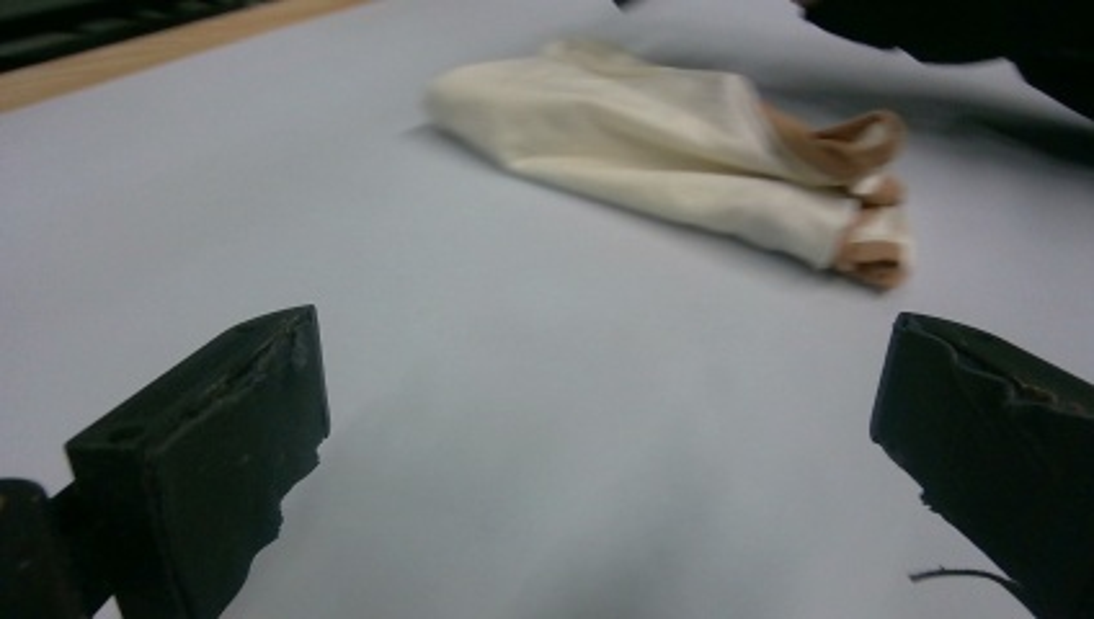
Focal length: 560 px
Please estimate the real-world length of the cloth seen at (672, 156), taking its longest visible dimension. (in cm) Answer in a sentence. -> Along its longest axis, the cloth seen at (672, 156) measures 22.6 centimetres.
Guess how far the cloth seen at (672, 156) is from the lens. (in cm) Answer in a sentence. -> The estimated depth of the cloth seen at (672, 156) from the camera is 26.9 centimetres.
